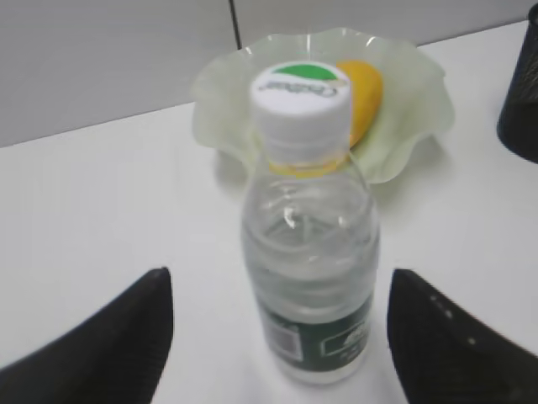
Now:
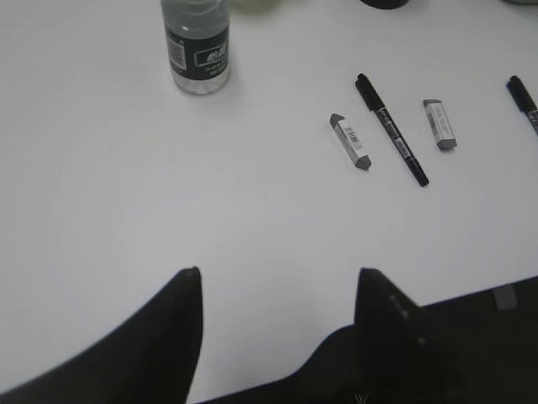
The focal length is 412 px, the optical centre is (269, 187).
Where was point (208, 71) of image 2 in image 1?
[345, 357]
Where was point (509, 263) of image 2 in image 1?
out of view
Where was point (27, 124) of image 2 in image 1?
out of view
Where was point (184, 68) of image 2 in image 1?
[299, 359]
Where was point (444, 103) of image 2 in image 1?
out of view
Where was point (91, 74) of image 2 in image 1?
hidden
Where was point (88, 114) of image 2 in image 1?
out of view
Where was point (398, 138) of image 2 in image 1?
out of view
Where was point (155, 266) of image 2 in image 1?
out of view
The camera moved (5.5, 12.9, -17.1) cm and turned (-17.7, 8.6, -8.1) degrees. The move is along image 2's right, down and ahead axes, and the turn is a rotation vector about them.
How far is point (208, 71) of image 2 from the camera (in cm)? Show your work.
Match in image 1: (345, 357)
Lens distortion: small
Without the rotation = (345, 357) rotated by (17.7, -8.6, 8.1) degrees = (265, 224)
Shift in y = 224 - 71 = 153 px
Pixels from centre = 224 - 187 = 37 px
Depth = (focal length * move down - pixels from centre * move ahead) / shift = (412 * 12.9 - 37 * (-17.1)) / 153 = (5314.8 - (-632.7)) / 153 = 5947.5 / 153 = 38.9 cm
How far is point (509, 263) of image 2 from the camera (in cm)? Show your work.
Match in image 1: out of view, so can't triangulate
Depth ~ 37.4 cm
